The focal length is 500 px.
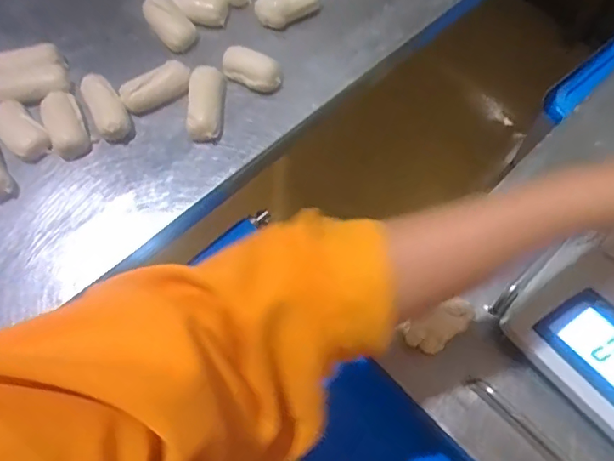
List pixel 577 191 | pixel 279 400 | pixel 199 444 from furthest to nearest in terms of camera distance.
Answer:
pixel 279 400
pixel 577 191
pixel 199 444

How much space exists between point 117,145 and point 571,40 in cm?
144.0

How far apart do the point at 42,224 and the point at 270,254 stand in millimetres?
479

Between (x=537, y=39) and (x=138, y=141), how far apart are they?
1.30m

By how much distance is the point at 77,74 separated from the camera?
68.5cm

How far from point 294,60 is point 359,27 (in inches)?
3.87

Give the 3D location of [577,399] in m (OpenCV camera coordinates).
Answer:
(0.233, 0.146, 0.440)

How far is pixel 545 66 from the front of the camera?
5.075 ft

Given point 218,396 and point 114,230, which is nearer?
point 218,396

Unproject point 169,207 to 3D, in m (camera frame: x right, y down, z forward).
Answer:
(-0.174, -0.029, 0.627)

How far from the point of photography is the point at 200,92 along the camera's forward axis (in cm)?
62.4

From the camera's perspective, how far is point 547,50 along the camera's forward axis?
1.52 meters

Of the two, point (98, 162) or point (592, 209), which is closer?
point (592, 209)

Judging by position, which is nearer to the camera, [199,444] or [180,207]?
[199,444]

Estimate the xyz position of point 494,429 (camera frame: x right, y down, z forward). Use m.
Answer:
(0.163, 0.174, 0.443)

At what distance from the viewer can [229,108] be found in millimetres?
643

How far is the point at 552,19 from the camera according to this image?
146.6cm

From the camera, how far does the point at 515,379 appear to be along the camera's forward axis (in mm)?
458

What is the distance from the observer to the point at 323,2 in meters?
0.69

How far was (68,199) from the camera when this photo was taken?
63.2 cm

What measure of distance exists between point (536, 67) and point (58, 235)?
1439mm

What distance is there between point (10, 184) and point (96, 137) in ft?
0.40

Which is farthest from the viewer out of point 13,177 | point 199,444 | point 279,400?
point 13,177
